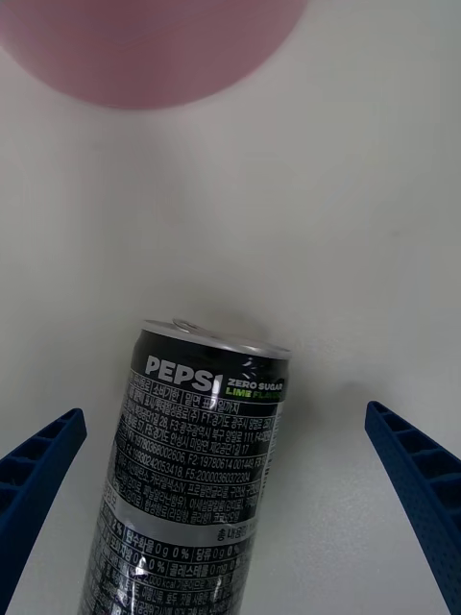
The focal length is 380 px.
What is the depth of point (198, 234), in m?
0.155
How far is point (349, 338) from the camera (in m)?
0.149
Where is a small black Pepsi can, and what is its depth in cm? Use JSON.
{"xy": [192, 471], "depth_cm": 10.3}
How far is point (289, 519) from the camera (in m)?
0.144
